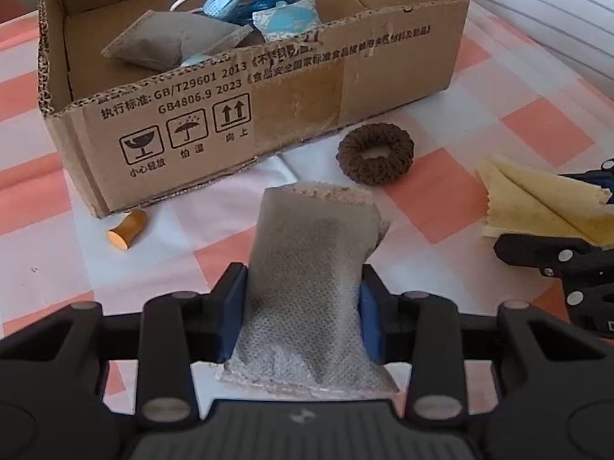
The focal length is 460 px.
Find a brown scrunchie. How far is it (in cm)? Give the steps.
Location: (374, 172)
Edge pixels: (337, 154), (413, 154)
Size in the image = 413 − 337 = 76 px
Real size ≈ 4.6 cm
Distance from the camera = focal length × real size / size in the image = 460 × 4.6 / 76 = 27.8 cm
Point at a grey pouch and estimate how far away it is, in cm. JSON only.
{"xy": [157, 41], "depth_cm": 29.2}
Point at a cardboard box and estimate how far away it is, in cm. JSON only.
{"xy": [137, 136], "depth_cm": 21.1}
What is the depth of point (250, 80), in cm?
22.5
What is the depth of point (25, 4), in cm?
85.0
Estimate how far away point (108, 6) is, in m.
0.386
